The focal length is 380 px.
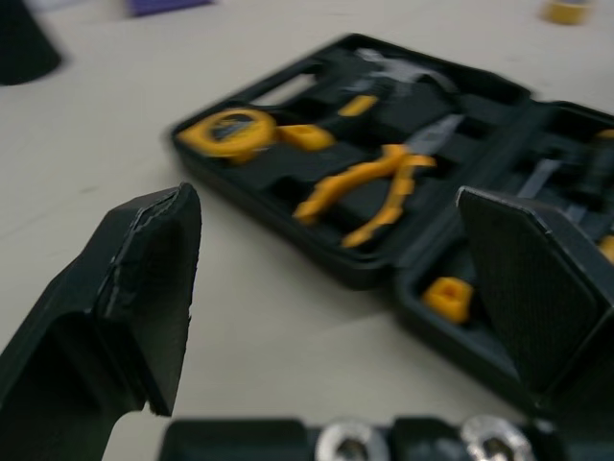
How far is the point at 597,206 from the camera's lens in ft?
0.77

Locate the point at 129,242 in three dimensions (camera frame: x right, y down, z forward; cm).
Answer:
(-2.9, 0.2, 6.2)

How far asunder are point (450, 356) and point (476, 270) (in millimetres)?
102

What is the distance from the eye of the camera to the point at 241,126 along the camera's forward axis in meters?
0.28

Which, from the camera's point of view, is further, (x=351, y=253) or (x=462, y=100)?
(x=462, y=100)

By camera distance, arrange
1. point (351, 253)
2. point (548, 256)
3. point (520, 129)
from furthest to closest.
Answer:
point (520, 129) → point (351, 253) → point (548, 256)

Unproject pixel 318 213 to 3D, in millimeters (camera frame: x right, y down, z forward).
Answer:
(7, -9, 228)

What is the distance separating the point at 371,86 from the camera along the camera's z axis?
0.31 m

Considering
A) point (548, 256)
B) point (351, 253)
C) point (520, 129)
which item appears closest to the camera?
point (548, 256)

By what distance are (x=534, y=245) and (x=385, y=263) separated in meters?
0.13

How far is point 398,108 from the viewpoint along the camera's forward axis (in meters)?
0.29

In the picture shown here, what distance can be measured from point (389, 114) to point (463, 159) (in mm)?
67

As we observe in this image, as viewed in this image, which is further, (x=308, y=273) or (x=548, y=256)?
(x=308, y=273)

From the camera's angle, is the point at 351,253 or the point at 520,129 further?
the point at 520,129

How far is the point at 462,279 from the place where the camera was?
7.34 inches

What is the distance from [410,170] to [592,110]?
0.15 metres

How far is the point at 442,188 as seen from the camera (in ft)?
0.78

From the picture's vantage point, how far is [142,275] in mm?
61

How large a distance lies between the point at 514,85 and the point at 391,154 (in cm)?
12.9

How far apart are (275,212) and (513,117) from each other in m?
0.20

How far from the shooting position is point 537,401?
71 millimetres

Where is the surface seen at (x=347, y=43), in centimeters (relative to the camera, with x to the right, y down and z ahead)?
(3.9, -18.2, 36.8)

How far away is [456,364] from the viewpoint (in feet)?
0.58
